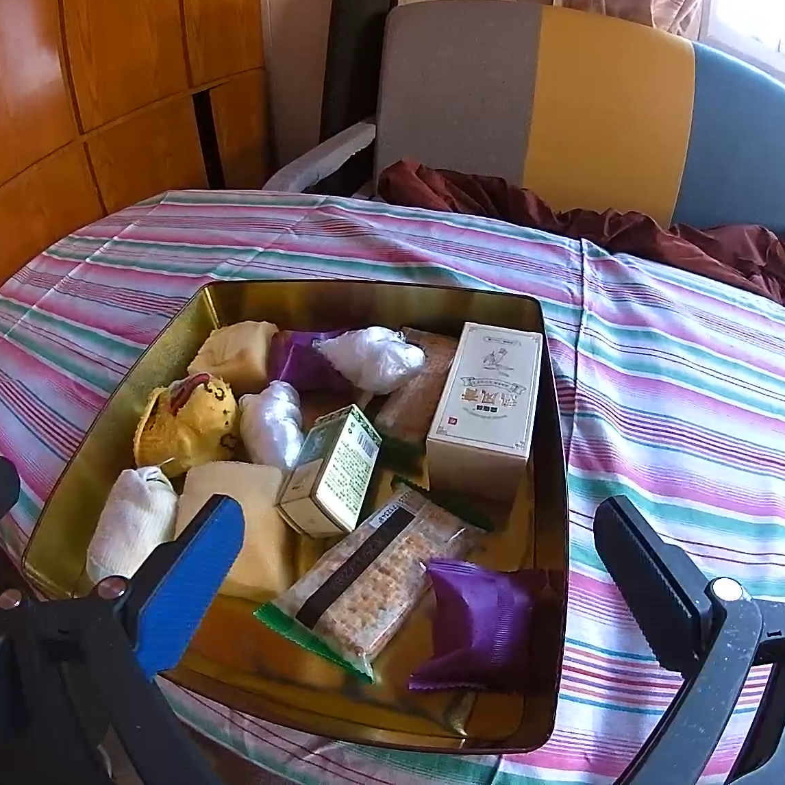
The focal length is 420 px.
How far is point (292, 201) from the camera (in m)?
0.543
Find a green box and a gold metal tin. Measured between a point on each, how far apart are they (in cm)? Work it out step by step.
Green box: pixel (334, 477), depth ≈ 19.4 cm
Gold metal tin: pixel (550, 443), depth ≈ 21.3 cm
Offset in the image plane ≈ 11.0 cm
Depth offset = 21.3 − 19.4 = 1.9 cm
Distance = √(offset in the image plane² + depth offset²) = √(11.0² + 1.9²) = 11.2 cm
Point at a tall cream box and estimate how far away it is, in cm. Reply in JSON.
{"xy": [485, 405], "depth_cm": 21.7}
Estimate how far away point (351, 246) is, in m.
0.442
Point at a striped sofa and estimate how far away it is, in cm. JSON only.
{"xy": [612, 101], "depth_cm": 72.2}
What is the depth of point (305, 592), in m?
0.162
